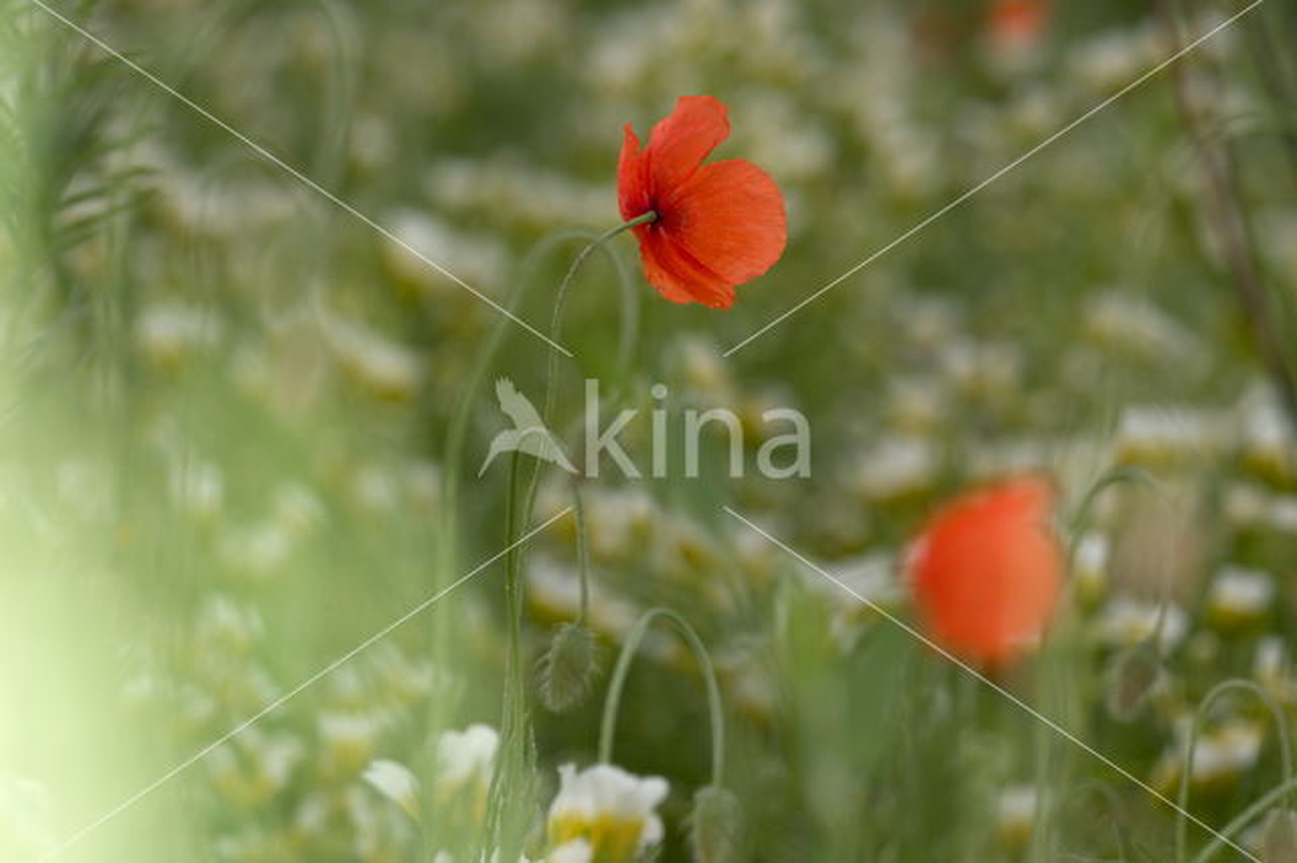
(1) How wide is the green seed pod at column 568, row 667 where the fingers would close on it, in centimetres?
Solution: 1.2
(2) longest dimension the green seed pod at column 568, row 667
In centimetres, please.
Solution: 2.1
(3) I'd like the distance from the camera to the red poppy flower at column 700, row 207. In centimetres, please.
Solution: 63.7
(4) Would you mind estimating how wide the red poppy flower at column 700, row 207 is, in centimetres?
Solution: 4.7
